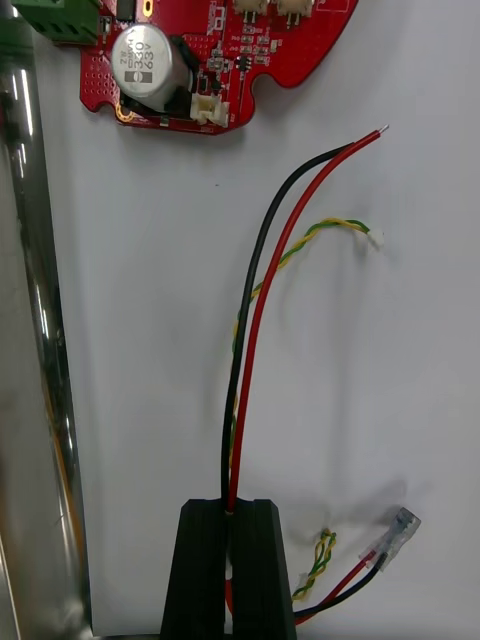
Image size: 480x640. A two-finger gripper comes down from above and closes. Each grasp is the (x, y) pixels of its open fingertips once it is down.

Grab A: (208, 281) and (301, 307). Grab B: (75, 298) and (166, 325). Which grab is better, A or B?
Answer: A

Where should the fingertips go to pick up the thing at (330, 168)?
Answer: [[210, 258], [307, 298]]

